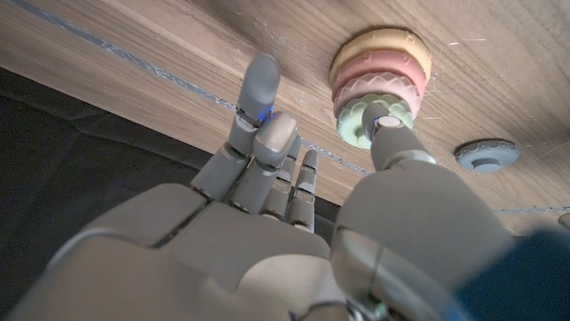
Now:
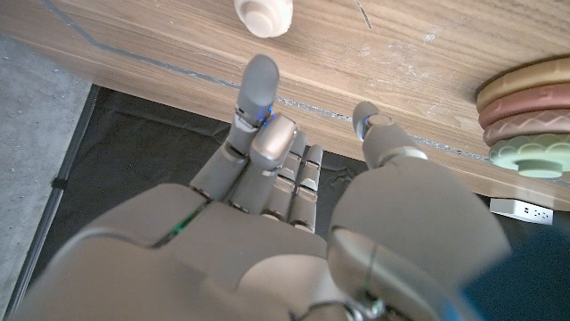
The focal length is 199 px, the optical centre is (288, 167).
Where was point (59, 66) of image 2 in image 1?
out of view
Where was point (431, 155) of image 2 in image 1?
[322, 167]
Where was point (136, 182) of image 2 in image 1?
out of view
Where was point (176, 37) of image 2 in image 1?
out of view
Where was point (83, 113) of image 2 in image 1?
out of view
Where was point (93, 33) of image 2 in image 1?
out of view
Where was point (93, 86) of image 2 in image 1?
out of view
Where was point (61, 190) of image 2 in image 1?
out of view
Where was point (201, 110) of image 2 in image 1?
[52, 79]
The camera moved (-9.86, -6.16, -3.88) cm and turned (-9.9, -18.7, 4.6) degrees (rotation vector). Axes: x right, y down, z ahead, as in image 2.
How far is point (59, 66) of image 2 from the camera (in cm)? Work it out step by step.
Same point in image 1: out of view, so can't triangulate
Estimated depth ≈ 47.0 cm
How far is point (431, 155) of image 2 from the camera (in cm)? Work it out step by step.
Same point in image 1: (322, 167)
Lens distortion: small
Without the rotation = (322, 167) rotated by (9.9, 18.7, -4.6) degrees = (395, 124)
Parallax in x = 395 - 431 = -36 px
Pixels from centre = 395 - 288 = 107 px
Depth = (focal length × move right - pixels from centre × move ahead) / parallax = (199 × (-9.86) - 107 × (-3.88)) / (-36) = (-1962.14 - (-415.16)) / (-36) = -1546.98 / (-36) = 43.0 cm
